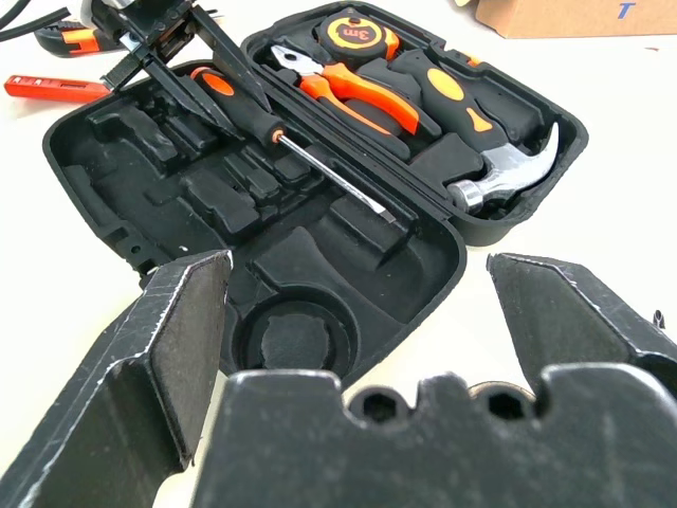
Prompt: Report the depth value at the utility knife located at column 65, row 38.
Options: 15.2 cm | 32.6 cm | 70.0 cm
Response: 32.6 cm

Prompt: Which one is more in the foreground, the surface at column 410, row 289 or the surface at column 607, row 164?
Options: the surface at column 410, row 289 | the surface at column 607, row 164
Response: the surface at column 410, row 289

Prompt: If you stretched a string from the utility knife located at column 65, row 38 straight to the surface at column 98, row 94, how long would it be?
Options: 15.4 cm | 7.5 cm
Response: 7.5 cm

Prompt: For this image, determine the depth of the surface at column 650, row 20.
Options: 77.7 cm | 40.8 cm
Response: 40.8 cm

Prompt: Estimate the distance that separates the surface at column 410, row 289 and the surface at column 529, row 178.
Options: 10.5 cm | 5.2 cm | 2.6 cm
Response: 10.5 cm

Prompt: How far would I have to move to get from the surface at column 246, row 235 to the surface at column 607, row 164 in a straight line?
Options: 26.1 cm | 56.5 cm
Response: 26.1 cm

